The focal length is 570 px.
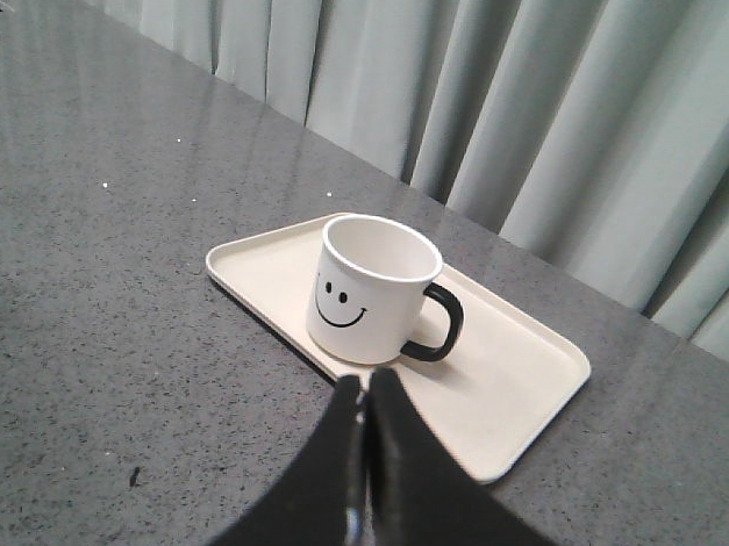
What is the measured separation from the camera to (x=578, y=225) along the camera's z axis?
68.2 cm

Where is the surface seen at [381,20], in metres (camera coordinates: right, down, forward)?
(0.022, -0.325, 0.732)

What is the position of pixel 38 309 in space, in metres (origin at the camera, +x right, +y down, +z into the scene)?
(-0.230, 0.026, 0.408)

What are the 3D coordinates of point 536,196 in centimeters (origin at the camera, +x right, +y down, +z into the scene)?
(20.3, -9.0, 67.7)

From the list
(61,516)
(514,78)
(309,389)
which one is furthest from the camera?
(514,78)

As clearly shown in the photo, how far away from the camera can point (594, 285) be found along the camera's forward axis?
665 millimetres

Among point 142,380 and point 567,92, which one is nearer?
point 142,380

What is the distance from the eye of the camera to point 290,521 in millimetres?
67

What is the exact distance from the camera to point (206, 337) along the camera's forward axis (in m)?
0.43

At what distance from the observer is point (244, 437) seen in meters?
0.36

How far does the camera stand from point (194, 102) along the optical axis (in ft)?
2.75

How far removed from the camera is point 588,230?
669 millimetres

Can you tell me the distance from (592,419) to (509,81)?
394 mm

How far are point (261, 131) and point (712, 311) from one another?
1.962ft

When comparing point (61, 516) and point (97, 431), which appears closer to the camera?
point (61, 516)

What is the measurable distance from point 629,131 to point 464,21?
0.730 ft

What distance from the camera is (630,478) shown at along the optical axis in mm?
417

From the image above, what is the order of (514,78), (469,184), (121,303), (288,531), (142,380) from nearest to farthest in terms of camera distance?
1. (288,531)
2. (142,380)
3. (121,303)
4. (514,78)
5. (469,184)

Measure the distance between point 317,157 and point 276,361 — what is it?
423 mm

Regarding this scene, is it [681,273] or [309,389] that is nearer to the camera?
[309,389]

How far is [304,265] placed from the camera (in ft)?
1.77

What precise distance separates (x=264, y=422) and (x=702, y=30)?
0.53 meters

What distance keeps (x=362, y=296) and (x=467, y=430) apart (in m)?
0.12
